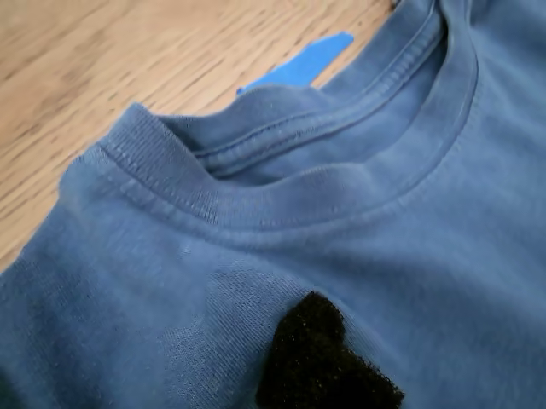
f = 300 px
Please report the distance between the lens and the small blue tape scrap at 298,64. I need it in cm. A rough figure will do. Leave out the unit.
13

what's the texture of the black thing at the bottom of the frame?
fuzzy, pile-like

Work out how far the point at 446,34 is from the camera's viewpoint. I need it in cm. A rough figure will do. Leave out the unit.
12

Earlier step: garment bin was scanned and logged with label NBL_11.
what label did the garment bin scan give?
The garment bin was logged with label NBL_11.

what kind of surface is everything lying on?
It's a light brown surface with a wood grain look.

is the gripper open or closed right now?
I can't tell, since no gripper fingers are clearly visible in this view.

